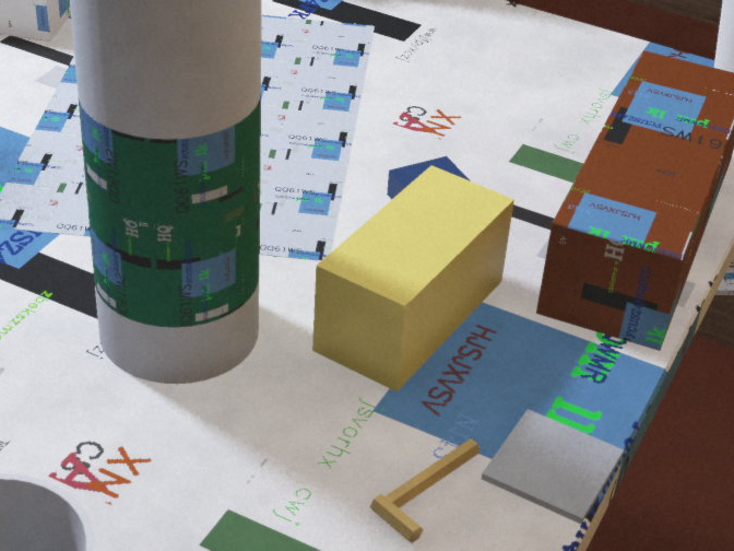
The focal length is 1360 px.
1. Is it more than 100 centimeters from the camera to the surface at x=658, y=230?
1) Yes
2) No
2
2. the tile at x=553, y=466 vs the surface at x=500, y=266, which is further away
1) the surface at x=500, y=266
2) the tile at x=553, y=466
1
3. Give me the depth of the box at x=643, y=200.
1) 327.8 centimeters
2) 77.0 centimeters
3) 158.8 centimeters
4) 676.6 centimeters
2
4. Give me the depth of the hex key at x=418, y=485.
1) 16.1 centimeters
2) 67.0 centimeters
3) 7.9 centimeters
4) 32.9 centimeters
2
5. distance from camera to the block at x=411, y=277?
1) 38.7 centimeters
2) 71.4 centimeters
2
